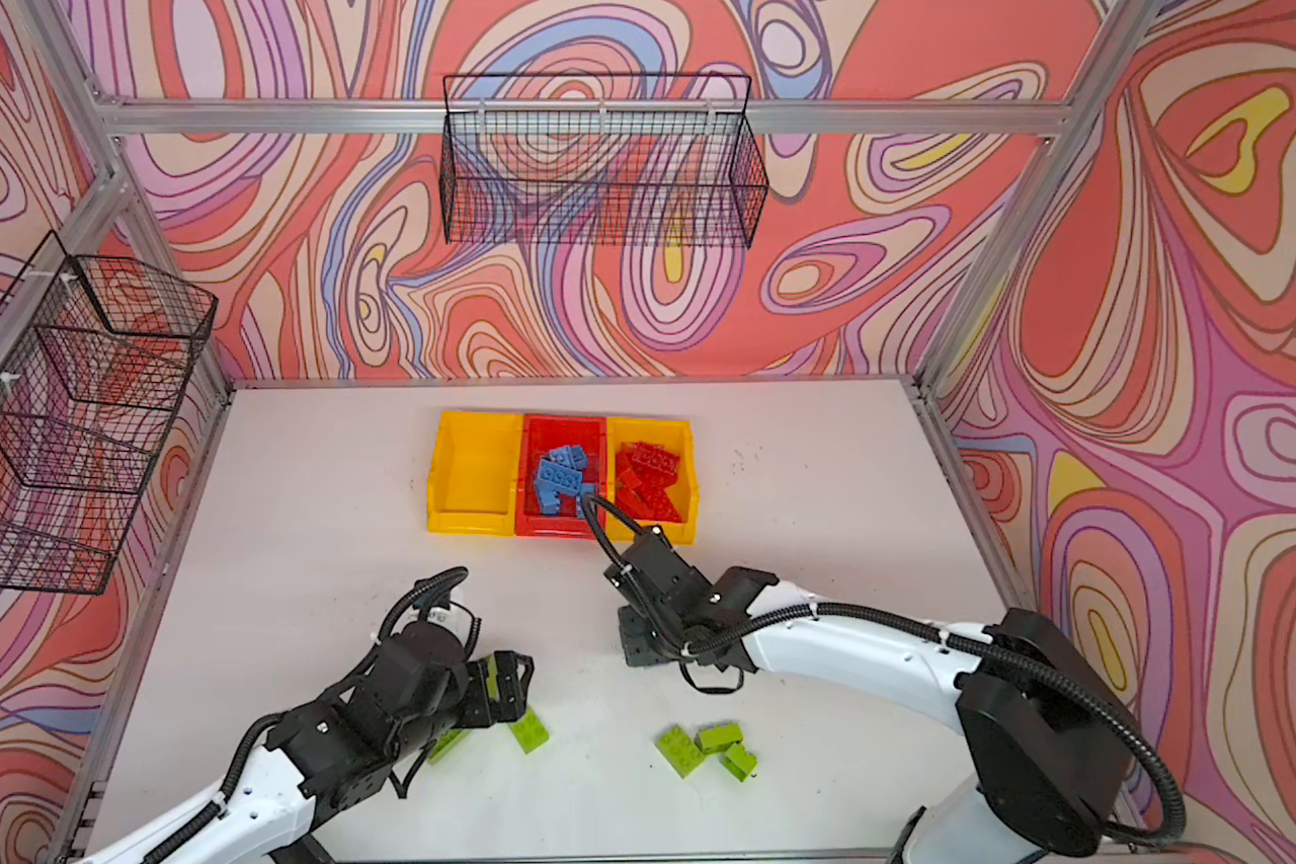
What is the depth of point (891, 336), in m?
1.25
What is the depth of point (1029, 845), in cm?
48.2
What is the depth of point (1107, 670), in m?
0.90
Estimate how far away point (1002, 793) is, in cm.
47.4
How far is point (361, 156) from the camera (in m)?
0.99
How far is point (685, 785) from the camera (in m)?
0.83
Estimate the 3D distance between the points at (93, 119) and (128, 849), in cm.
83.7
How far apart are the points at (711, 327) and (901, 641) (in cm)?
78.4
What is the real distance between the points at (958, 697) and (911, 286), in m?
0.88
